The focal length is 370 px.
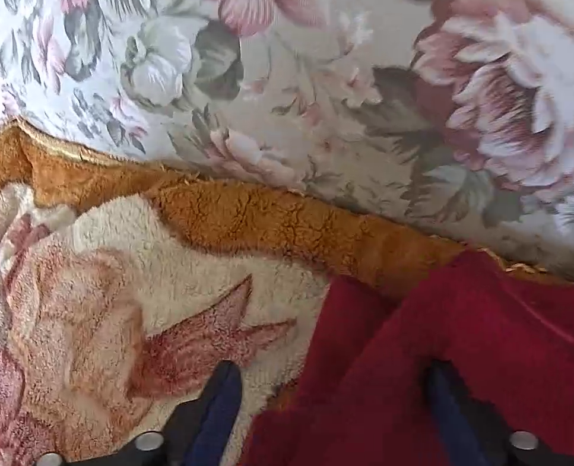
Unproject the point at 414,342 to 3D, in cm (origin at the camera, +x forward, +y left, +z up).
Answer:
(10.8, -4.0, -3.5)

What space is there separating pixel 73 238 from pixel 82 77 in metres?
0.112

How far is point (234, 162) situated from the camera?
210 mm

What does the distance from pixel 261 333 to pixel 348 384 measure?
6.9cm

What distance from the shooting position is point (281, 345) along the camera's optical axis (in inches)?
6.49

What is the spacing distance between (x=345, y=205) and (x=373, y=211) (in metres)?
0.015

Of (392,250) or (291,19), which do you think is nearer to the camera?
(291,19)

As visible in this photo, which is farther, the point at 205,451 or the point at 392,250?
the point at 392,250

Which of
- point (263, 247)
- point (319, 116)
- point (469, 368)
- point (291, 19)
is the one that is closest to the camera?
point (469, 368)

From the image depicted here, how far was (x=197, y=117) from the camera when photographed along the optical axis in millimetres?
190

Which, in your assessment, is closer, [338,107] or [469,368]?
[469,368]

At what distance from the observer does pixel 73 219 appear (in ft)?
0.865

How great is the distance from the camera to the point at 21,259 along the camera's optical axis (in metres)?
0.232

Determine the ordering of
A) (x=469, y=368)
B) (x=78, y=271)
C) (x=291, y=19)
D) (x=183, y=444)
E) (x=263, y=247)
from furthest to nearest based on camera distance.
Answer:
(x=78, y=271) → (x=263, y=247) → (x=291, y=19) → (x=469, y=368) → (x=183, y=444)

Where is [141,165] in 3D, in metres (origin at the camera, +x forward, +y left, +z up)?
(0.270, 0.115, 0.054)

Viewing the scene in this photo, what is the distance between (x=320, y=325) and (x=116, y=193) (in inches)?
7.82

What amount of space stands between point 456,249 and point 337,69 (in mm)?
97

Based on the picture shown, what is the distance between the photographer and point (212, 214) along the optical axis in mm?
202

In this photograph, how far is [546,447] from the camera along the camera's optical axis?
0.056m

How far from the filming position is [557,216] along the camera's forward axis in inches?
4.67

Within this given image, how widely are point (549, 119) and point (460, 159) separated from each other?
4.0 centimetres

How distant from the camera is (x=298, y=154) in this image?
17.7cm

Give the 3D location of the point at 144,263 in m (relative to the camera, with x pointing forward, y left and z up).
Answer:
(0.205, 0.085, -0.016)
